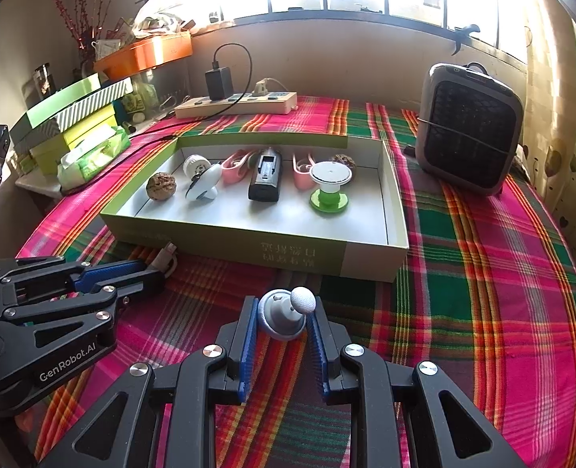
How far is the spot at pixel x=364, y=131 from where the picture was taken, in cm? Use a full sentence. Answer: The estimated depth of the spot at pixel x=364, y=131 from the camera is 33.5 cm.
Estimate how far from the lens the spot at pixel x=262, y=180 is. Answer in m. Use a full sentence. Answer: The spot at pixel x=262, y=180 appears at a camera distance of 0.206 m.
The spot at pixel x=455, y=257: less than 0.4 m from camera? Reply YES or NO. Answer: YES.
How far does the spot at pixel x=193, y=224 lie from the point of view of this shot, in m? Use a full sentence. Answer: The spot at pixel x=193, y=224 lies at roughly 0.149 m from the camera.
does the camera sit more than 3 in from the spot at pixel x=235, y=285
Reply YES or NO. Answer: YES.
